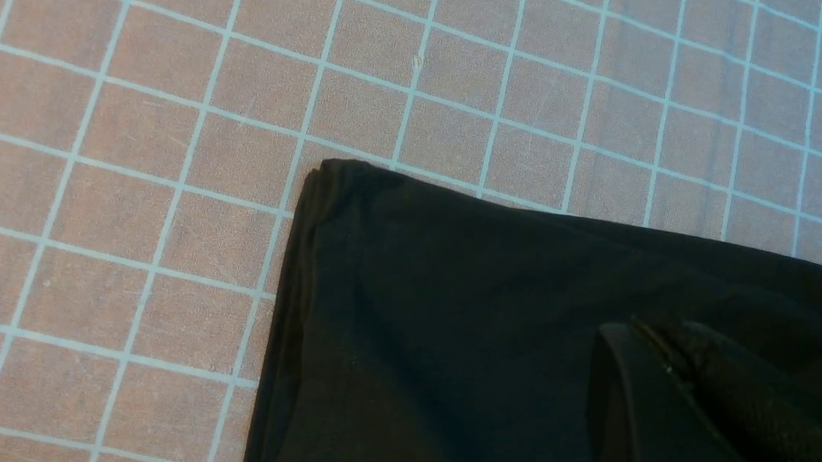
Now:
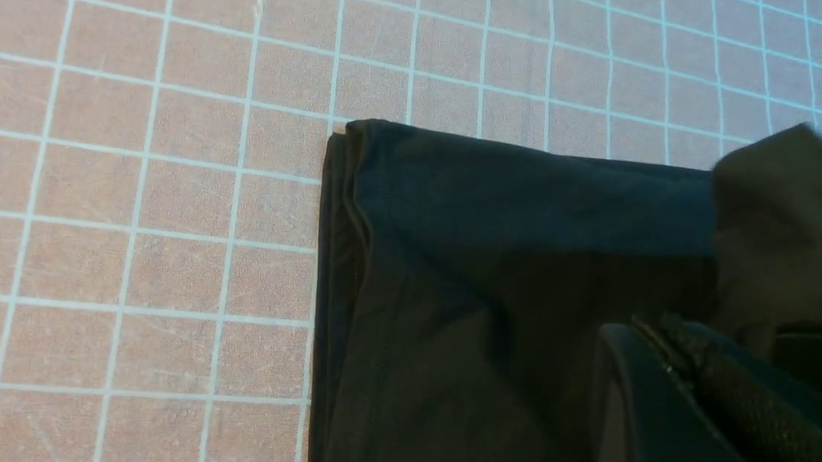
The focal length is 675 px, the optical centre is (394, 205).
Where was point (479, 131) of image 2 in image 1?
[644, 222]
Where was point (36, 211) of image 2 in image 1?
[162, 263]
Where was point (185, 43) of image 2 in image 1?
[337, 93]
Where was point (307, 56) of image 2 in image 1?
[464, 118]
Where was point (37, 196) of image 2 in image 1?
[166, 247]
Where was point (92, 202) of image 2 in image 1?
[220, 259]
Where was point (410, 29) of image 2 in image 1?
[581, 96]
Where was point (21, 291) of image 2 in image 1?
[136, 349]
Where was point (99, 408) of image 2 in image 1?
out of view
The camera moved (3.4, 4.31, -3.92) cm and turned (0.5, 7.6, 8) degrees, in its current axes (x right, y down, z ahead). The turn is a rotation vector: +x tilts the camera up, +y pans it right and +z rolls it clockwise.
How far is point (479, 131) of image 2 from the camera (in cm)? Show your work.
Same point in image 1: (644, 222)
Lens distortion: small
With the camera's turn undone = (644, 222) rotated by (-0.5, -7.6, -8) degrees = (547, 200)
Shift in y = 200 - 131 = 69 px
Pixels from centre = 200 - 205 = -5 px
Depth = (focal length * move down - pixels from centre * move ahead) / shift = (675 * 4.31 - (-5) * (-3.92)) / 69 = (2909.25 - 19.6) / 69 = 2889.65 / 69 = 41.9 cm
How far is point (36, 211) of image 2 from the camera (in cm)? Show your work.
Same point in image 1: (162, 263)
Lens distortion: small
With the camera's turn undone = (162, 263) rotated by (-0.5, -7.6, -8) degrees = (68, 312)
Shift in y = 312 - 211 = 101 px
Pixels from centre = 312 - 205 = 107 px
Depth = (focal length * move down - pixels from centre * move ahead) / shift = (675 * 4.31 - 107 * (-3.92)) / 101 = (2909.25 - (-419.44)) / 101 = 3328.69 / 101 = 33.0 cm
